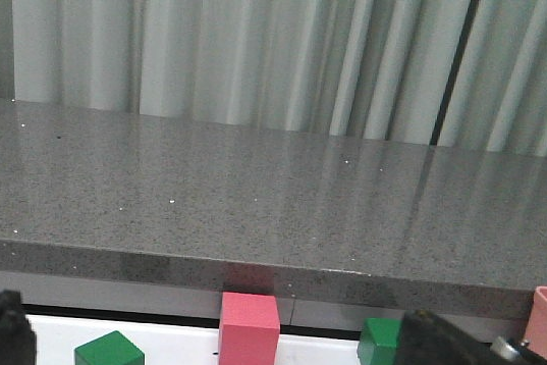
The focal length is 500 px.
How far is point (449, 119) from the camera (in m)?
1.14
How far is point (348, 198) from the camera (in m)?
0.78
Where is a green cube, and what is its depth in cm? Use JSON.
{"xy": [110, 361], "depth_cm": 46.0}
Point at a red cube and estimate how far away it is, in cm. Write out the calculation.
Location: (249, 330)
Edge pixels: (219, 330), (279, 335)
Span in the image = √((279 − 219)² + (335 − 330)²) = 60 px
Physical span ≈ 6.1 cm
Distance from the camera = focal length × physical span / span in the image = 500 × 6.1 / 60 = 50.8 cm
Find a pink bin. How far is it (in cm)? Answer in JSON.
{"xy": [536, 320], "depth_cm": 55.1}
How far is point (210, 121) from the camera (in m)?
1.16
